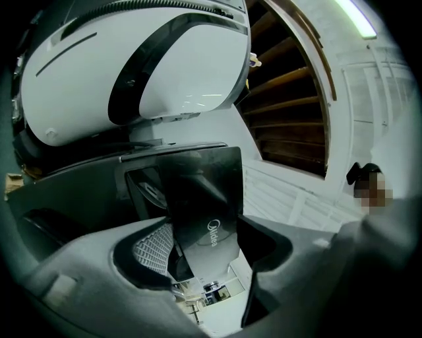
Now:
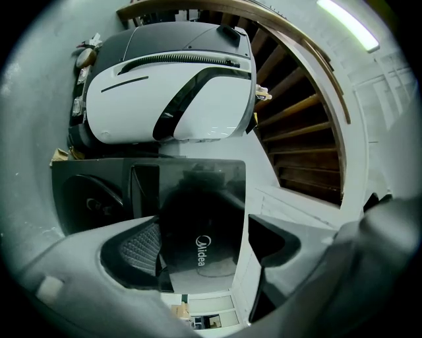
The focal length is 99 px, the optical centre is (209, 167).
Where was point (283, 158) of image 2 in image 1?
[266, 132]
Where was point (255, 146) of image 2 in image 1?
[236, 121]
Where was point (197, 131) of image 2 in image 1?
[173, 104]
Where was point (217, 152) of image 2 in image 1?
[196, 129]
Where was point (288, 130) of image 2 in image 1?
[272, 102]
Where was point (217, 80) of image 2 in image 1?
[203, 29]
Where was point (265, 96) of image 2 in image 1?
[254, 61]
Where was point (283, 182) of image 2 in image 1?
[266, 155]
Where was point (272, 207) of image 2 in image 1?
[256, 180]
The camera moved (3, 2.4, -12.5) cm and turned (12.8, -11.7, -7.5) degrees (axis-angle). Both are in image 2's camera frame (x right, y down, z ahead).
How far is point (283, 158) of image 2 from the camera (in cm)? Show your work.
Same point in image 1: (266, 132)
Lens distortion: too large to triangulate
Estimated depth: about 152.8 cm
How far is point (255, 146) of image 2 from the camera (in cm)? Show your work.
Same point in image 1: (236, 121)
Lens distortion: small
With the camera's turn undone = (236, 121) rotated by (-12.8, 11.7, 7.5) degrees = (261, 148)
Shift in x = 261 - 255 = 6 px, too small to triangulate
Estimated depth: about 175.9 cm
